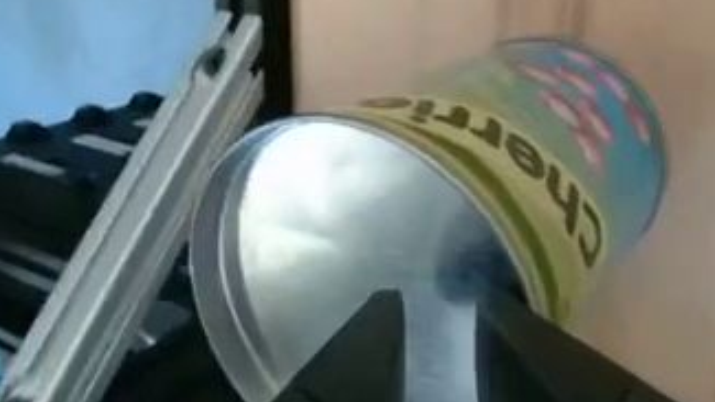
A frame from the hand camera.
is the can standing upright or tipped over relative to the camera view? It looks tipped over, with its flat metal end turned toward the camera.
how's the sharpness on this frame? The image is fairly soft and blurry, with little fine detail.
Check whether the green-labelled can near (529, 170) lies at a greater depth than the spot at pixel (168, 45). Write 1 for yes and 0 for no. 0
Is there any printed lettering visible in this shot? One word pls Yes
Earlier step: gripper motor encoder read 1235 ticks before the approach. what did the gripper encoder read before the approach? It read 1235 ticks.
